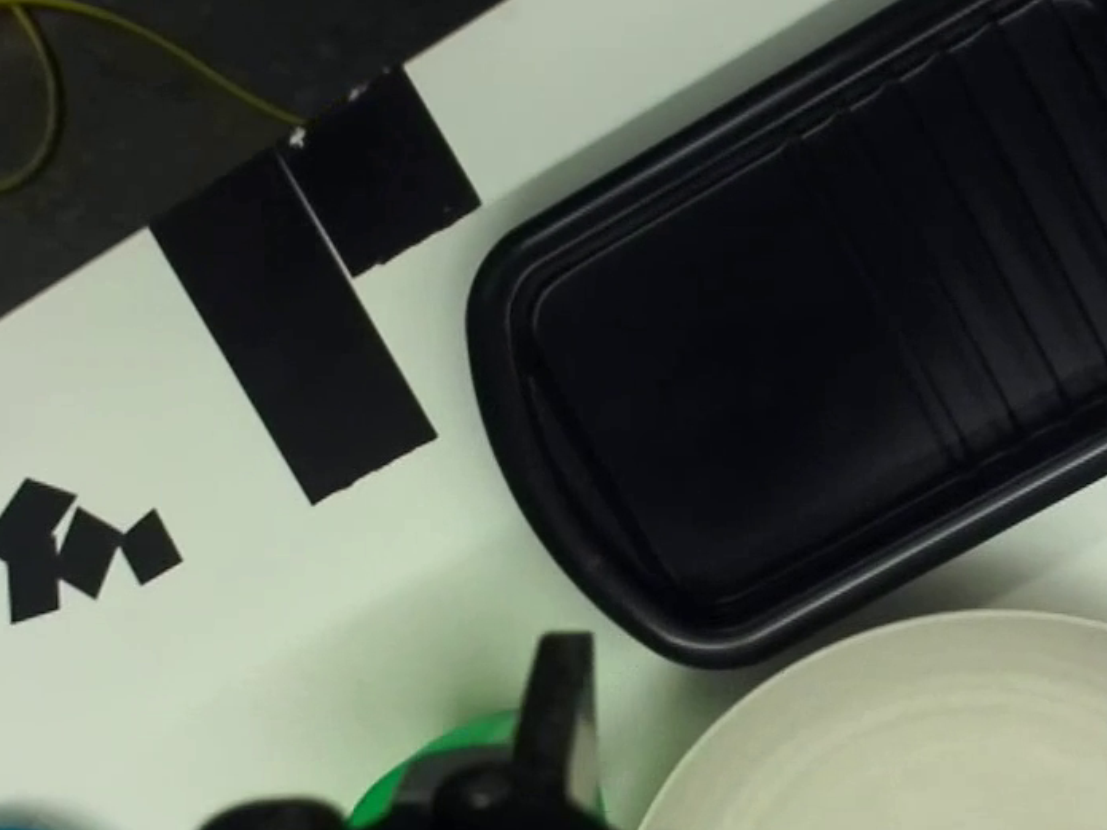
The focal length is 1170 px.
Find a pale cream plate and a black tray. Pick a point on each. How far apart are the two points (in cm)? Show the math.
Pale cream plate: pixel (975, 792), depth ≈ 39.6 cm
Black tray: pixel (895, 282), depth ≈ 37.1 cm
Difference in the image plane ≈ 17.1 cm
Depth difference = 39.6 - 37.1 = 2.5 cm
Total distance = sqrt(difference in the image plane^2 + depth difference^2) = sqrt(17.1^2 + 2.5^2) = 17.3 cm
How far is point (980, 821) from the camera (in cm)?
39.8
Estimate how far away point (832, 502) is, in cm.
38.2
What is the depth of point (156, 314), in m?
0.386
